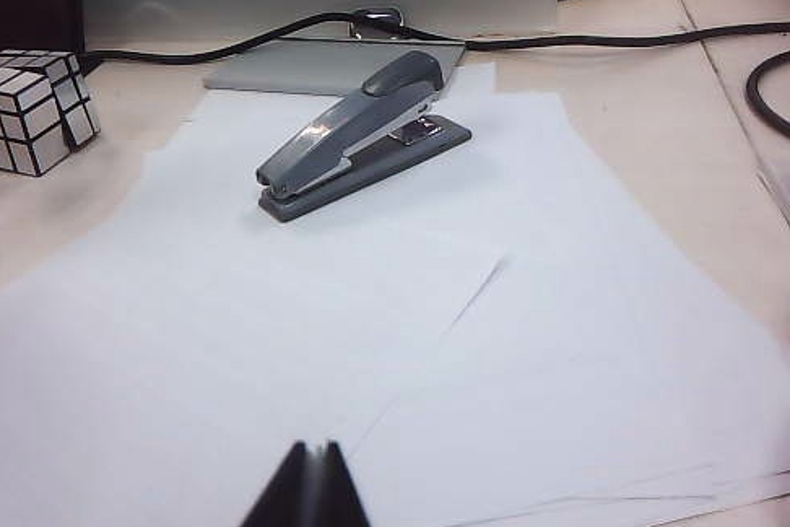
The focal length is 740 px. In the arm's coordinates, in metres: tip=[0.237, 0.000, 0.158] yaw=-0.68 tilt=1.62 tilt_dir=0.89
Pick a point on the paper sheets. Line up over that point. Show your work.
Paper sheets: at (340, 360)
Spot straight below the gripper: below the image
Error right in the image ≈ -0.026 m
Error up in the image ≈ 0.163 m
Image right, in the arm's axes = (cos(yaw), sin(yaw)) = (cos(-0.68), sin(-0.68)) = (0.778, -0.629)
Image up, in the arm's axes = (-sin(yaw), cos(yaw)) = (0.629, 0.778)
Move = error right × image right + error up × image up = -0.026 × (0.778, -0.629) + 0.163 × (0.629, 0.778) = (0.082, 0.143) m
Target = tip + move = (0.237, 0.000) + (0.082, 0.143) = (0.319, 0.143) m
Length of the move = √(0.082² + 0.143²) = 0.165 m
Already lined up (within 0.02 m)? 0.165 ≥ 0.02, so no
